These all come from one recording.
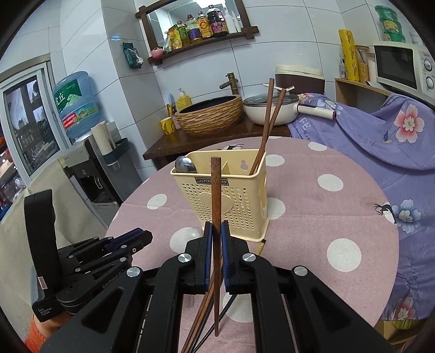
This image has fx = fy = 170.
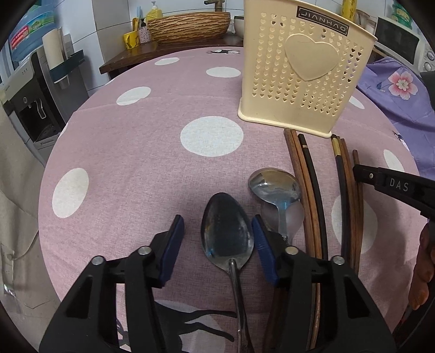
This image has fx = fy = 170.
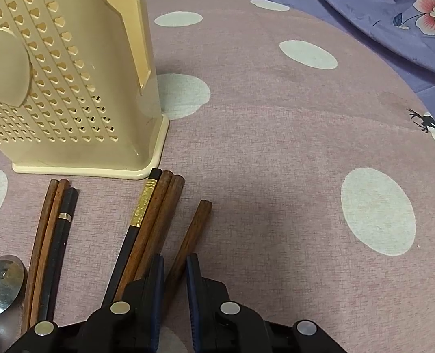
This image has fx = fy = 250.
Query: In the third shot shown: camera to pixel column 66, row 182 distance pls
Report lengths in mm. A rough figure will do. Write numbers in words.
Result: one hundred forty-seven millimetres
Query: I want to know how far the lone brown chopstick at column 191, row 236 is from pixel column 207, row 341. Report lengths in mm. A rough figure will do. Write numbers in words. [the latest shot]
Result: seventy-one millimetres
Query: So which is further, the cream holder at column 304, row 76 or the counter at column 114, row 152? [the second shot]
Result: the counter
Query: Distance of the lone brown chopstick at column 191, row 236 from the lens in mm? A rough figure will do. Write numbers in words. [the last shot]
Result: one hundred thirty millimetres
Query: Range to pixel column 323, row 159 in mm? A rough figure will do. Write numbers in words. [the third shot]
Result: one hundred sixty-eight millimetres
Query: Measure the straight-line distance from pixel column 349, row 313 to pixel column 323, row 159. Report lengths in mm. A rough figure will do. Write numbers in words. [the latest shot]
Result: one hundred four millimetres
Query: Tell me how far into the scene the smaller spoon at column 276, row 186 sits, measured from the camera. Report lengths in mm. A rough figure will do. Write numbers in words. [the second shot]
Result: one hundred thirty-seven millimetres
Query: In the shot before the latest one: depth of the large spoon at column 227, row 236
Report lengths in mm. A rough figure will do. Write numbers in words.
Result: one hundred eight millimetres
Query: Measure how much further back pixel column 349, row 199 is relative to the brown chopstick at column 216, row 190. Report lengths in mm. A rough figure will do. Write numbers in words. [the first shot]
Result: one hundred seventy-five millimetres
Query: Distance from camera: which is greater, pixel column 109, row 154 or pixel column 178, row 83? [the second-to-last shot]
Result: pixel column 178, row 83
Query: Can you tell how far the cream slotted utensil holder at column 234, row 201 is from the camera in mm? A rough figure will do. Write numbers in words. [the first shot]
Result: two hundred forty-two millimetres
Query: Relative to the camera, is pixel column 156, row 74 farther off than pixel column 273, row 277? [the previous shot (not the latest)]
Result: yes
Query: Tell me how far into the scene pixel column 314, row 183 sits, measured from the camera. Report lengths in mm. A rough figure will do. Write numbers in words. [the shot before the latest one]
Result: one hundred forty-one millimetres
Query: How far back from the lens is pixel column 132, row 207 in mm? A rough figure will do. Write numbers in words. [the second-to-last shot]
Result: one hundred thirty-three millimetres
